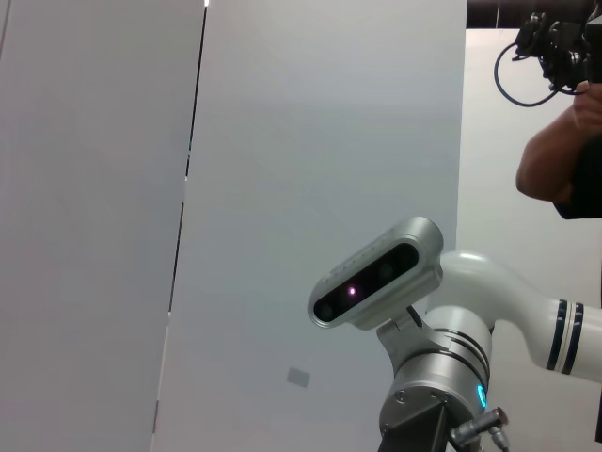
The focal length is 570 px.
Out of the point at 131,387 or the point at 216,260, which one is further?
the point at 216,260

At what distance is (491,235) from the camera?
6.748 ft

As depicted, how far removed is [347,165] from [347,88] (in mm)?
127

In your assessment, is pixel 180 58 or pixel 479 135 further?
pixel 479 135

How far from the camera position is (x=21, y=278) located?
1.741 ft

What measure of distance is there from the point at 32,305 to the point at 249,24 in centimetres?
59.2

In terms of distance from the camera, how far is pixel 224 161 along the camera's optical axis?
88.1cm

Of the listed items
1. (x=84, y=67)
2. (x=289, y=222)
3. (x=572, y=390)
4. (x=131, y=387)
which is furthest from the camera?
(x=572, y=390)

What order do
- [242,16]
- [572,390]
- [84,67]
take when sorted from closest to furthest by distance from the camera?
1. [84,67]
2. [242,16]
3. [572,390]

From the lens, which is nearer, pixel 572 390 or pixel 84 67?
pixel 84 67

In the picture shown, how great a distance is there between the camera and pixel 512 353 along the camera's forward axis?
2040mm

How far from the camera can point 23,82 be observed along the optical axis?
52.4cm

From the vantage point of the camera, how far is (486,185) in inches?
81.02

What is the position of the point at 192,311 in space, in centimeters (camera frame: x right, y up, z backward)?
(-14.9, -12.0, -83.5)

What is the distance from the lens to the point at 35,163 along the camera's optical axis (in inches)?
21.38

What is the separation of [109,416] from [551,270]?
1.736 meters

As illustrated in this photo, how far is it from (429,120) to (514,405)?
1358 mm

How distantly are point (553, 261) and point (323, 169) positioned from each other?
1.473 metres

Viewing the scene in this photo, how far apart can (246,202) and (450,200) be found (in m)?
0.294

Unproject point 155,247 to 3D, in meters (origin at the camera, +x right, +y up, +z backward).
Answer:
(-0.192, -0.026, -0.794)

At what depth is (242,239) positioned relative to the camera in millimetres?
847

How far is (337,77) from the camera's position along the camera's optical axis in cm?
88.7

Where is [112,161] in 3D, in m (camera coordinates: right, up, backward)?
(-0.214, 0.079, -0.678)
